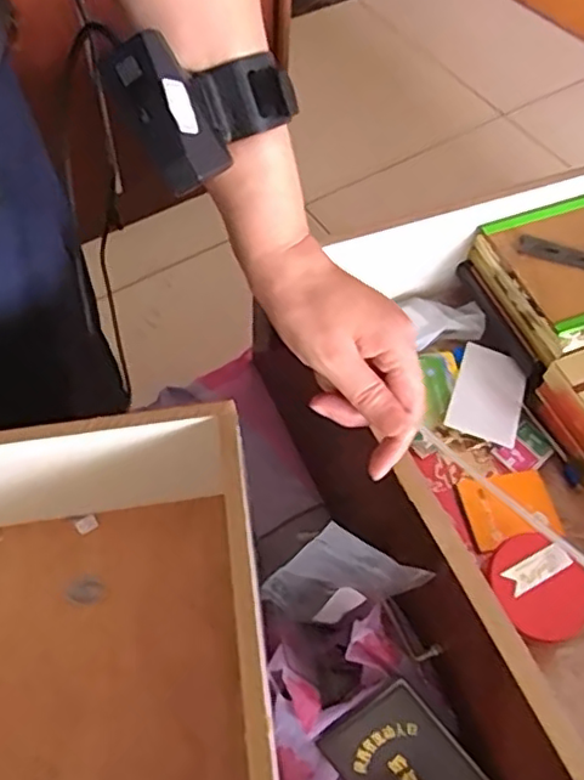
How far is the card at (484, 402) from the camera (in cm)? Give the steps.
Edges: (501, 353), (477, 438)
Actual size: about 7.8 cm
Size in pixels = sqrt((501 - 477)^2 + (438 - 353)^2) = 88 px
Focal length: about 710 px
Distance from the camera = focal length * actual size / size in pixels = 710 * 7.8 / 88 = 62.9 cm
